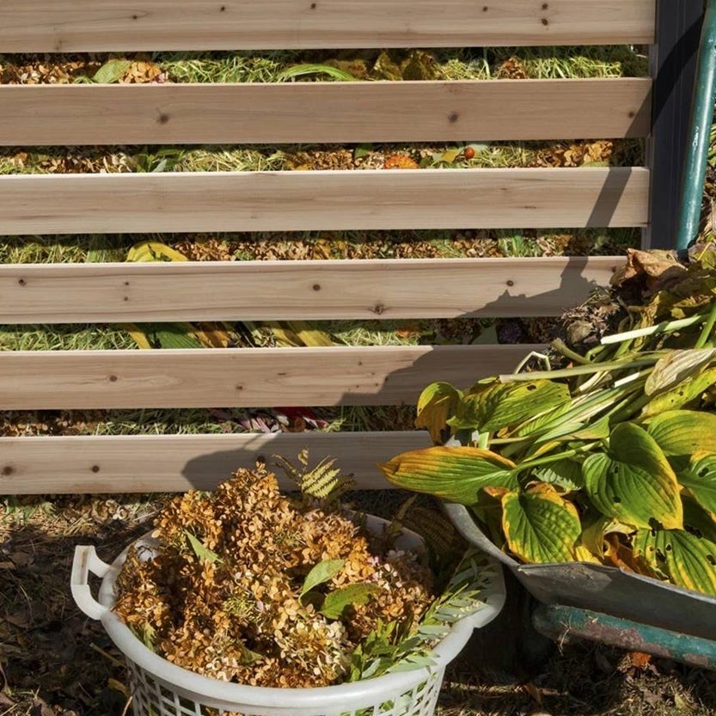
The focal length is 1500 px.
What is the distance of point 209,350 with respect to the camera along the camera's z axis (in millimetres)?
3467

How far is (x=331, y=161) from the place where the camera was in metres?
3.44

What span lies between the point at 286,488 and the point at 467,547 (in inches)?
34.9

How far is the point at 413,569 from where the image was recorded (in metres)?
2.66

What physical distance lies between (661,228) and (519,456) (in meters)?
1.03

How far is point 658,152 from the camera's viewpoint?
339 cm

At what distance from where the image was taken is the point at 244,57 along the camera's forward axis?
344cm

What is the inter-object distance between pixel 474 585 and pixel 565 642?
11.3 inches

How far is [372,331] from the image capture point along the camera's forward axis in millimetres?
3556

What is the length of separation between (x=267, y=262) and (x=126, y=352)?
39 centimetres

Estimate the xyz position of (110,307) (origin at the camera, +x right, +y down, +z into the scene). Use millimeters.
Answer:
(-565, -116, 3434)

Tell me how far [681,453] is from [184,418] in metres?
1.52

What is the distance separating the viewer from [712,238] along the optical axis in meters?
4.17

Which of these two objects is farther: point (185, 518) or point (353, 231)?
point (353, 231)

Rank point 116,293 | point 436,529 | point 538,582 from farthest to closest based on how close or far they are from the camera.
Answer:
point 116,293
point 436,529
point 538,582

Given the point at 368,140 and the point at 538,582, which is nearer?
the point at 538,582

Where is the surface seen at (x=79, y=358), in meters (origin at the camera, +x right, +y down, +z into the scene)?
(-0.64, 0.00, 3.45)

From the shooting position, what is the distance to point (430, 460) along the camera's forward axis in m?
2.59

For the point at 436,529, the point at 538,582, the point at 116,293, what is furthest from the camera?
the point at 116,293

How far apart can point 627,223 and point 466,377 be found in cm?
52

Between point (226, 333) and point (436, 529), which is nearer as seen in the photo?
point (436, 529)

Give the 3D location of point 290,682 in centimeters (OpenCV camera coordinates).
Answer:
(-11, 52, 245)

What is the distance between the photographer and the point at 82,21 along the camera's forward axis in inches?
129
